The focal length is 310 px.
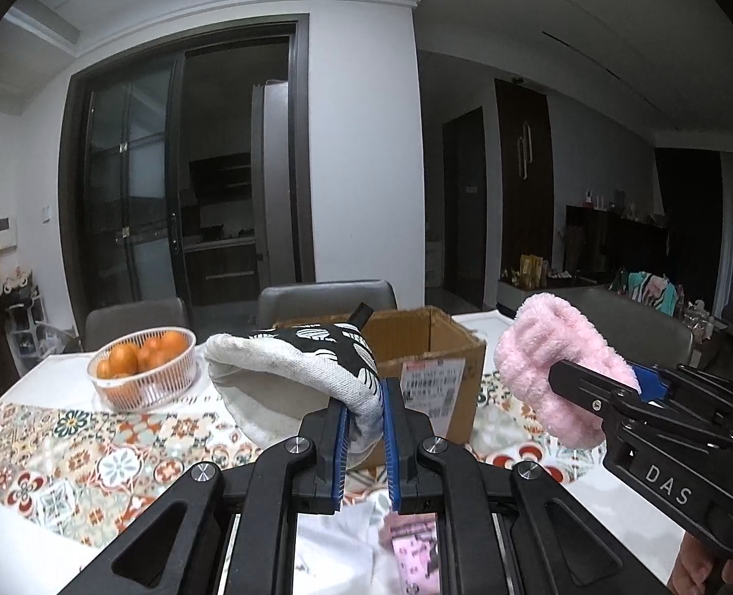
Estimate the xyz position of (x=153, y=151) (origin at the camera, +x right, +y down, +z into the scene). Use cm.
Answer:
(-116.1, -81.3, 125.6)

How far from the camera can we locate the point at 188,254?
120.38 inches

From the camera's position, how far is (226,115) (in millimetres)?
2842

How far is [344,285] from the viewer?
2.671 feet

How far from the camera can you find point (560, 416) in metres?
0.127

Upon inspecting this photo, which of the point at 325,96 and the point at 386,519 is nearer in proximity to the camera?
the point at 386,519

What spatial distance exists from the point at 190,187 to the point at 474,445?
3795 mm

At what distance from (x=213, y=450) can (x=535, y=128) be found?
324.3cm

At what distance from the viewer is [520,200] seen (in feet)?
8.117

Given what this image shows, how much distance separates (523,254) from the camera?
103.36 inches

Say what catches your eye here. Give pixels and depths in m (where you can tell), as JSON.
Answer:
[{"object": "worktop", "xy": [12, 534]}, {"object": "oven mitt", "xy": [289, 368], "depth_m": 0.099}]

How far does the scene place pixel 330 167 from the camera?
1410 mm

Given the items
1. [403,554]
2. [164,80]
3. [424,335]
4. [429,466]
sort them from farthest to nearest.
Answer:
1. [164,80]
2. [424,335]
3. [403,554]
4. [429,466]

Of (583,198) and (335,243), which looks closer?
(335,243)

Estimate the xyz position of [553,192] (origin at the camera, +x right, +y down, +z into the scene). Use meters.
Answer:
(1.829, -1.042, 2.518)

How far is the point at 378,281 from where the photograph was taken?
0.831m

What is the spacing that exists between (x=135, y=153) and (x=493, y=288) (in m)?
3.041

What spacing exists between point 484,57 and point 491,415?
2735 mm
